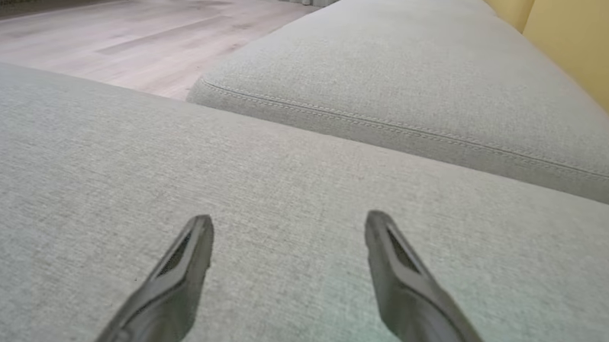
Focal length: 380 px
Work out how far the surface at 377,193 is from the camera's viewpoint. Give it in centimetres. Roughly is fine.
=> Roughly 19 cm
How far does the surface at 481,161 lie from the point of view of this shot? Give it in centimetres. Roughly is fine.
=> Roughly 40 cm
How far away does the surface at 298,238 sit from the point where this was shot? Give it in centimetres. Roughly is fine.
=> Roughly 15 cm
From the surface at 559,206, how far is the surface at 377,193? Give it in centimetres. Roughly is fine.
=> Roughly 11 cm
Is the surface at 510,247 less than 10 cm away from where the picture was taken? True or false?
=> False
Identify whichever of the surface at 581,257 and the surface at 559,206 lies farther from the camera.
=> The surface at 559,206
